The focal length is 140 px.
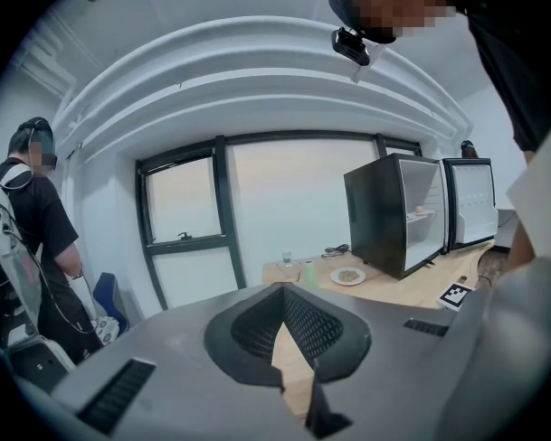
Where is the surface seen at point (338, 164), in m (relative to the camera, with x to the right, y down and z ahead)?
(0.605, -0.532, 1.176)

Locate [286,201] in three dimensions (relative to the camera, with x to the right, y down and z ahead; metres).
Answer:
(0.092, -0.166, 1.151)

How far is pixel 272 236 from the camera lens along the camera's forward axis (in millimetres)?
1156

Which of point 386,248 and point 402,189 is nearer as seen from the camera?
point 402,189

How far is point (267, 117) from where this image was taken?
0.873 metres

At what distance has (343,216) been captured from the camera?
47.13 inches

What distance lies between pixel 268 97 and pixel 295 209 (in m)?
0.912

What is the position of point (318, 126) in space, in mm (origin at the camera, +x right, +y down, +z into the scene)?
(388, -844, 1048)

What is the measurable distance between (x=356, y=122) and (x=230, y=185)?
4.178 feet

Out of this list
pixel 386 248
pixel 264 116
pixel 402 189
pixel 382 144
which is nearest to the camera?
pixel 402 189

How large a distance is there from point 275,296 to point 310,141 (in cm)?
135.5

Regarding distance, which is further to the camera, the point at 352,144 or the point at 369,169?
the point at 352,144

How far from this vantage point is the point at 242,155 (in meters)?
1.106

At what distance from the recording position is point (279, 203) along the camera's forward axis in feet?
3.766

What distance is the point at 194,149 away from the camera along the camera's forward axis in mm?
1001

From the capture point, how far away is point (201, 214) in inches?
42.80

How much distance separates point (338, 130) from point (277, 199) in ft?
3.025

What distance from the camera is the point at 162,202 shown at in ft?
3.419

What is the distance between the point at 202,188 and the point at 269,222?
2.113 ft

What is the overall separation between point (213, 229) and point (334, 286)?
3.254 feet

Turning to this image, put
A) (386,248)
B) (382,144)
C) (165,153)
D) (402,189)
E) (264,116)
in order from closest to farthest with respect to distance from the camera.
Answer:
(402,189) < (386,248) < (264,116) < (165,153) < (382,144)

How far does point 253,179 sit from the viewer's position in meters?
1.124
